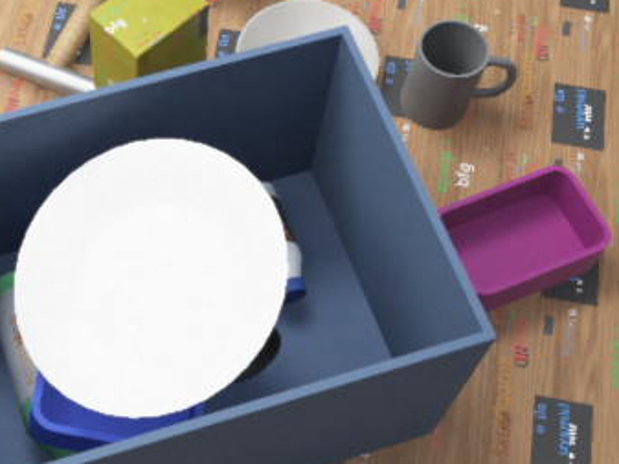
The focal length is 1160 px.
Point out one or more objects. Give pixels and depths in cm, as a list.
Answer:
- mug (447, 92): 116.7 cm
- tray (526, 235): 117.3 cm

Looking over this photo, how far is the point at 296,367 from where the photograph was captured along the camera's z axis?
107.6 centimetres

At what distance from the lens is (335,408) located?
2.905 feet

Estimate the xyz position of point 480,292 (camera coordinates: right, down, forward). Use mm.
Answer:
(155, 56, 1084)

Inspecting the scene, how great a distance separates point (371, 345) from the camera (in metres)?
1.096

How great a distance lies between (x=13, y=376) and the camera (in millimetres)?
989

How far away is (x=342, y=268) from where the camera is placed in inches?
44.53

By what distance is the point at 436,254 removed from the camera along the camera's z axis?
36.29 inches

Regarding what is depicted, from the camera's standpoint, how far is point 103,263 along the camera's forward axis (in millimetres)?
952

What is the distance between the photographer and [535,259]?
116.1 cm

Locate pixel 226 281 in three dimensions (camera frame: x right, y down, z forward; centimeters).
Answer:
(-6.6, 4.0, 92.4)
